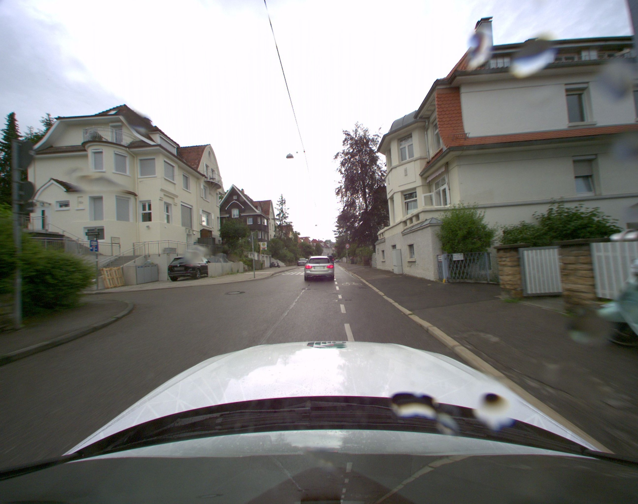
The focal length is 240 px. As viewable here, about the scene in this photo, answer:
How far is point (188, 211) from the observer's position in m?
24.7

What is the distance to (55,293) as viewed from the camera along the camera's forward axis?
6294 mm

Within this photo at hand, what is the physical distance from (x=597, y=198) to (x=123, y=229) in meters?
28.8

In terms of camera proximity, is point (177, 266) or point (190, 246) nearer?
point (177, 266)

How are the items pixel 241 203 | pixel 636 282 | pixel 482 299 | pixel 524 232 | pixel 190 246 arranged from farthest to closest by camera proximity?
pixel 241 203 → pixel 190 246 → pixel 524 232 → pixel 482 299 → pixel 636 282

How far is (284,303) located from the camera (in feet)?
24.0

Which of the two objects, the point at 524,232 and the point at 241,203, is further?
the point at 241,203

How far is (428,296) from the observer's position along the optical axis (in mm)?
7134

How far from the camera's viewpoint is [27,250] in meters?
5.00

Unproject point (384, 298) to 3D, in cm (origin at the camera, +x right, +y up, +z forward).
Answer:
(199, -154, 775)

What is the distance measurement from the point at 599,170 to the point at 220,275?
22.8 metres

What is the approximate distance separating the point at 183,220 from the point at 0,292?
20876mm

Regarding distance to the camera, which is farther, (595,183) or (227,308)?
(595,183)

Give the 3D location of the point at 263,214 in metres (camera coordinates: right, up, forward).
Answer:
(-13.09, 7.67, 51.99)

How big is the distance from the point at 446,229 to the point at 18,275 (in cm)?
1184

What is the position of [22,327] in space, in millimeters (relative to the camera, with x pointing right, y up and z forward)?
(-5958, -1501, 4728)

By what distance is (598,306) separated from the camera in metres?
3.07

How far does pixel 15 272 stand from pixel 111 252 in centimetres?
1677

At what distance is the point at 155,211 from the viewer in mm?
19889

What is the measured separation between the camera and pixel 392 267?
51.3ft

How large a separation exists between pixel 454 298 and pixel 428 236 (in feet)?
13.3

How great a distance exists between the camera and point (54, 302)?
6.86m

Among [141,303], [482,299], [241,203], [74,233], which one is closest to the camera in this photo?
[482,299]
